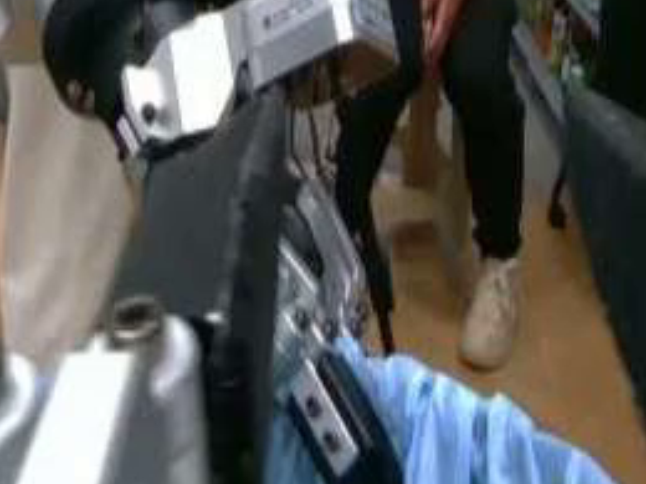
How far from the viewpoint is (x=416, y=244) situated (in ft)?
7.138

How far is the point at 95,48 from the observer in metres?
0.283

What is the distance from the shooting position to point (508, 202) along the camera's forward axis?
5.663 ft

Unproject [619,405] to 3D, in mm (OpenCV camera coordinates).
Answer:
(641, 262, 1737)

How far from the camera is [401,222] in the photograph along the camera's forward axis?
2264 mm

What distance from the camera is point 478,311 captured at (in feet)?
5.899

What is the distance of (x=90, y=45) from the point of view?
0.283 meters

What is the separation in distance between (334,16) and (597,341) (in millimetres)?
1797

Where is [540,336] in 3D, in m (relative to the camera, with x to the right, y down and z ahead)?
(0.516, 0.164, 1.902)

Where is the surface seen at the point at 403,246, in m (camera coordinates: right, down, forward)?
(0.221, 0.007, 2.164)

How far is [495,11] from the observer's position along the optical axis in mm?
1677

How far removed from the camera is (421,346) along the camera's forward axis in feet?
6.028

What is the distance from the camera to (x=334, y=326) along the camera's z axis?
0.265m
